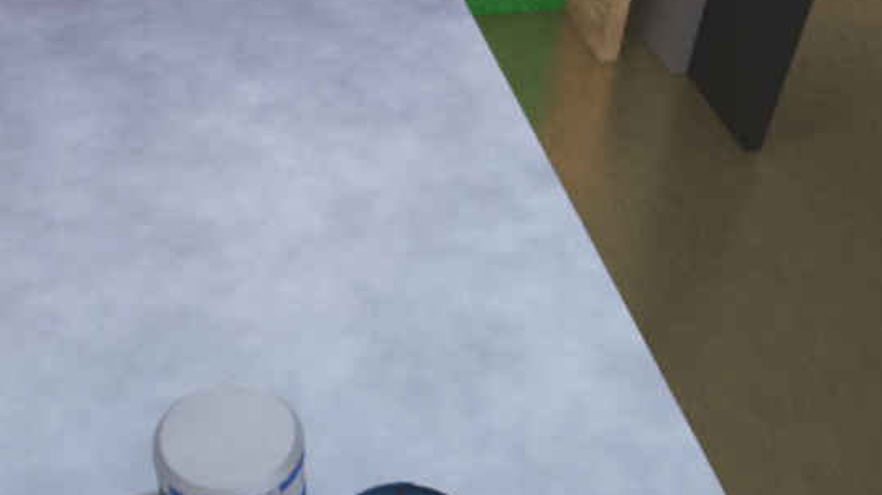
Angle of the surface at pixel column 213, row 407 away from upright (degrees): 90
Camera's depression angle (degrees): 41
